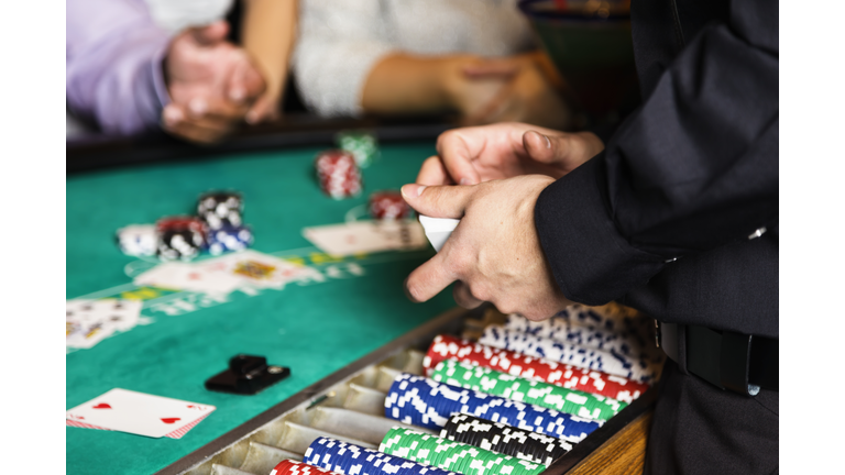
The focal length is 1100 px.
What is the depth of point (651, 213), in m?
0.745
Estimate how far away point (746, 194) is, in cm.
72.0
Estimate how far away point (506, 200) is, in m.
0.838
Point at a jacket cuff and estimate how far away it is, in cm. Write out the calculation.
Location: (589, 239)
Edges: (560, 178), (616, 298)
Size in pixels = sqrt((616 - 560)^2 + (298 - 178)^2) = 132 px
Physical size: about 9.5 cm
Distance from the camera = focal length * physical size / size in pixels = 1100 * 9.5 / 132 = 79.2 cm
